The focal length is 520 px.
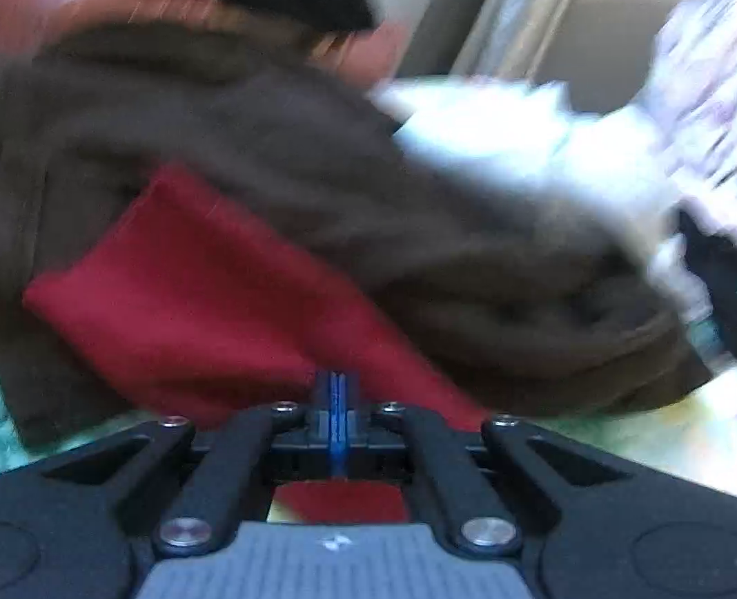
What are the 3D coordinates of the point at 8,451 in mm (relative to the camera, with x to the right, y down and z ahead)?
(-109, 49, 125)

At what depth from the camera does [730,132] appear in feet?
2.571

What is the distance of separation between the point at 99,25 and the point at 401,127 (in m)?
0.177

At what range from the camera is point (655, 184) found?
0.285m

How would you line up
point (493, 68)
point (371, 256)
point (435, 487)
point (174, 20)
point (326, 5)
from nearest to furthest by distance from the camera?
point (435, 487), point (371, 256), point (174, 20), point (326, 5), point (493, 68)

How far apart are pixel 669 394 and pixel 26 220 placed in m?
0.325

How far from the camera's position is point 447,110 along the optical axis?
0.860 feet

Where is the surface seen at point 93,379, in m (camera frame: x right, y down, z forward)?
(-0.090, 0.028, 0.152)

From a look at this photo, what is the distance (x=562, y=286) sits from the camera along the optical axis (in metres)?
0.239

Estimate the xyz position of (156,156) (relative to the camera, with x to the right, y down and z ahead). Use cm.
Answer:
(-8.5, -5.7, 19.1)

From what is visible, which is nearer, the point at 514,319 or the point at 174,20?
the point at 514,319

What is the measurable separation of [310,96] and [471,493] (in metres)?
0.242

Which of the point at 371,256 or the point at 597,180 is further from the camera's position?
the point at 597,180

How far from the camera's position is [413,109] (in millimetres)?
274

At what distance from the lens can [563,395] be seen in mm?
208

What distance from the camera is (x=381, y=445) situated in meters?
0.097

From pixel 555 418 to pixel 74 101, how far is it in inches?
10.51

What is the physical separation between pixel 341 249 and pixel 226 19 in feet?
0.715

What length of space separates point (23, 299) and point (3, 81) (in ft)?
0.359

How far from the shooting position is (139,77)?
0.726ft

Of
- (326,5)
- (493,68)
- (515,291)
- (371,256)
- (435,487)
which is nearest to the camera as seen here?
(435,487)

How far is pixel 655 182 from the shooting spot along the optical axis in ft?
0.936

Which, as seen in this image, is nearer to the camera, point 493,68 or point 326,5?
point 326,5
